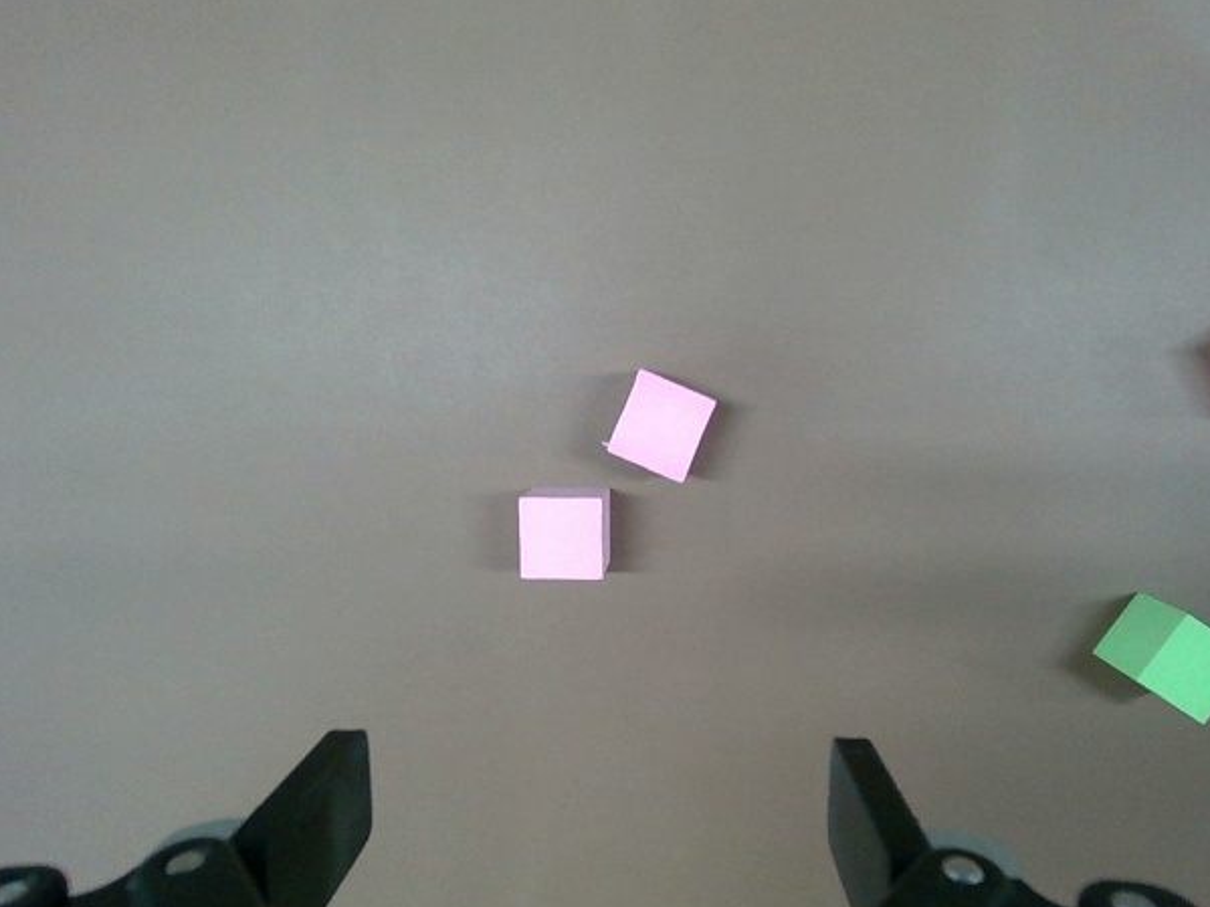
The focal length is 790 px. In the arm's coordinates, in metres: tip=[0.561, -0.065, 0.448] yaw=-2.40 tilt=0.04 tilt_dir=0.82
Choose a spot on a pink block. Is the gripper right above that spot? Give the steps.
Pink block: at (665, 417)
Where the gripper would land: (661, 507)
Error right in the image ≈ 0.006 m
Error up in the image ≈ 0.072 m
Image right, in the arm's axes = (cos(yaw), sin(yaw)) = (cos(-2.40), sin(-2.40)) = (-0.737, -0.675)
Image up, in the arm's axes = (-sin(yaw), cos(yaw)) = (0.675, -0.737)
Move = error right · image right + error up · image up = 0.006 · (-0.737, -0.675) + 0.072 · (0.675, -0.737) = (0.044, -0.057) m
Goal = tip + move = (0.561, -0.065) + (0.044, -0.057) = (0.605, -0.122) m
Length of the move = √(0.044² + (-0.057)²) = 0.072 m
Lined up (within 0.02 m)? 0.072 ≥ 0.02, so no
